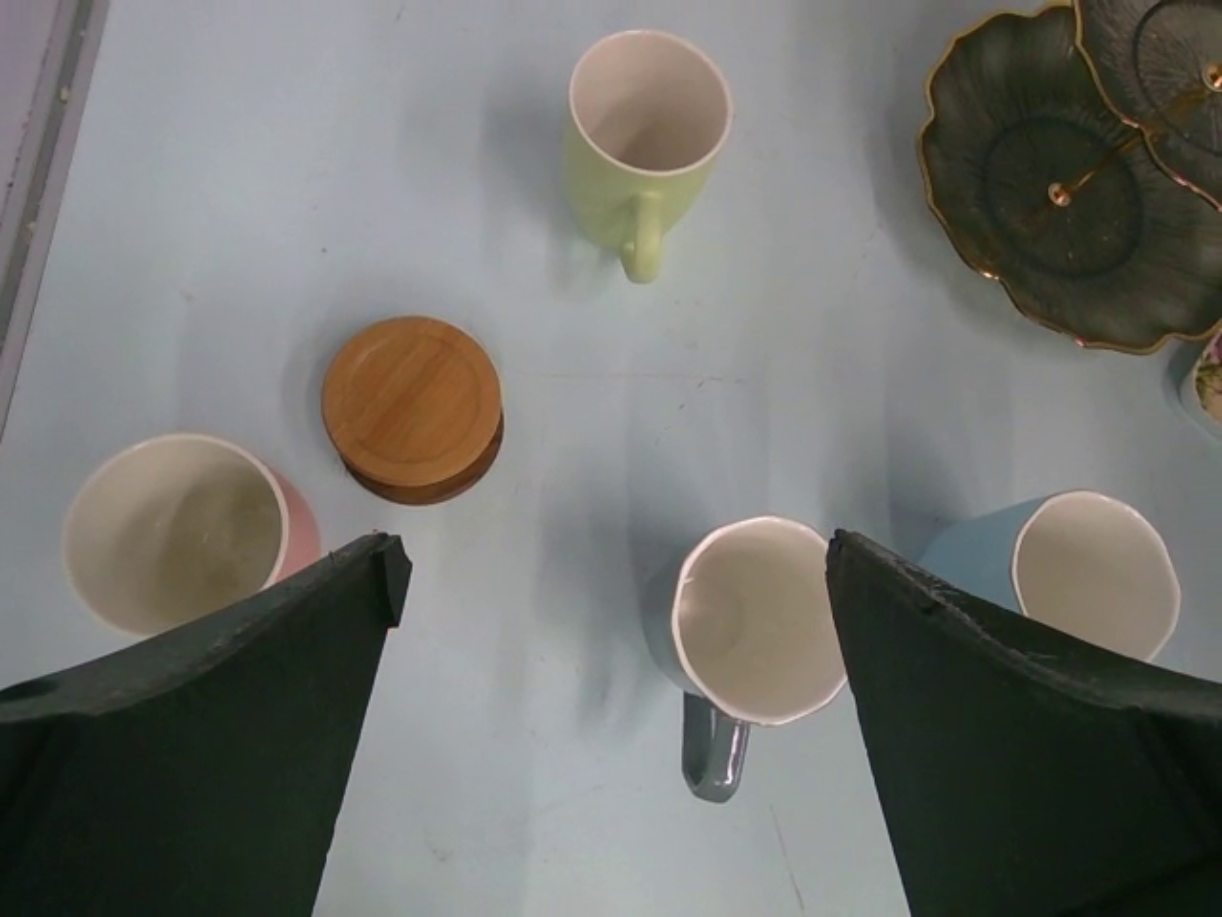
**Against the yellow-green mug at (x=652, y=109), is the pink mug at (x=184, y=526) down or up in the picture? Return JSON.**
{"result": "down"}

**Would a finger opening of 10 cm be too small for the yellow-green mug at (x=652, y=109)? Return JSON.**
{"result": false}

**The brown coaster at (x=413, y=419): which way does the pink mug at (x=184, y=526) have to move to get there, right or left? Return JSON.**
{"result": "right"}

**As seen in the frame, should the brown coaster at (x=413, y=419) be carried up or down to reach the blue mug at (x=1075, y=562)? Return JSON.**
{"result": "down"}

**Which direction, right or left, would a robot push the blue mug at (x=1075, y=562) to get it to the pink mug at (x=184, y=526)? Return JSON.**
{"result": "left"}

